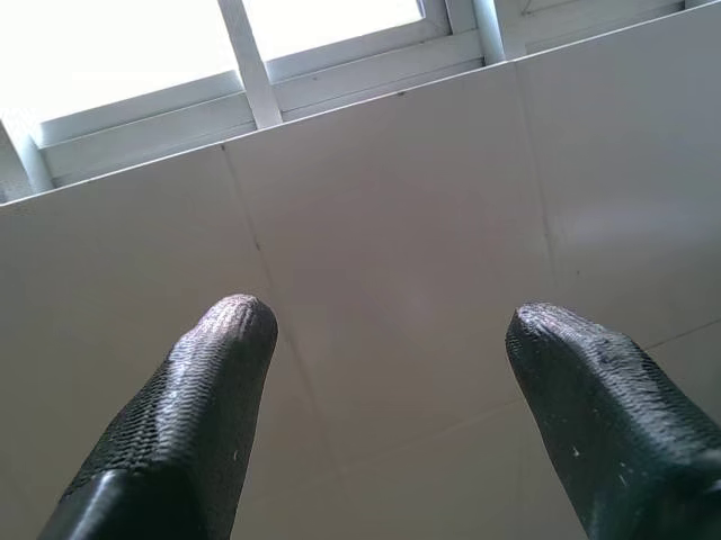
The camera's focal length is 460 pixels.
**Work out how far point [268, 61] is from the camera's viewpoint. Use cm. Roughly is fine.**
approximately 36 cm

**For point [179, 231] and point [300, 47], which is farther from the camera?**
point [300, 47]

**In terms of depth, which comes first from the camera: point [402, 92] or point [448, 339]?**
point [402, 92]

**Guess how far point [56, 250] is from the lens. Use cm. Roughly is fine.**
approximately 28 cm

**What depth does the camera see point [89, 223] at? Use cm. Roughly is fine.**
approximately 28 cm

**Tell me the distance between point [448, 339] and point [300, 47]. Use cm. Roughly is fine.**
approximately 26 cm

